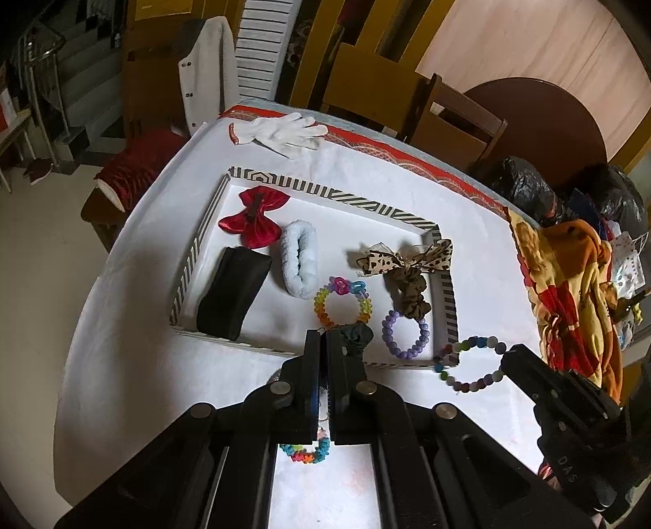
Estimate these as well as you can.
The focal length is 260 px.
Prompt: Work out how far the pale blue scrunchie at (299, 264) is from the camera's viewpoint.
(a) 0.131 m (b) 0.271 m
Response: (b) 0.271 m

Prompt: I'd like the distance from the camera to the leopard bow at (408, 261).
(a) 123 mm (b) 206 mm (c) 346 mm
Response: (c) 346 mm

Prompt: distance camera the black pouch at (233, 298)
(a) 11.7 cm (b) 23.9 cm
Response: (b) 23.9 cm

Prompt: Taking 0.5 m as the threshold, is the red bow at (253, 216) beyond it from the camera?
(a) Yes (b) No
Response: (b) No

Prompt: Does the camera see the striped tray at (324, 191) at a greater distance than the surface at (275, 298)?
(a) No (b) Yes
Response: (b) Yes

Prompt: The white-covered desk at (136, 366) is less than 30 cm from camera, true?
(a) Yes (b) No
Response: (a) Yes

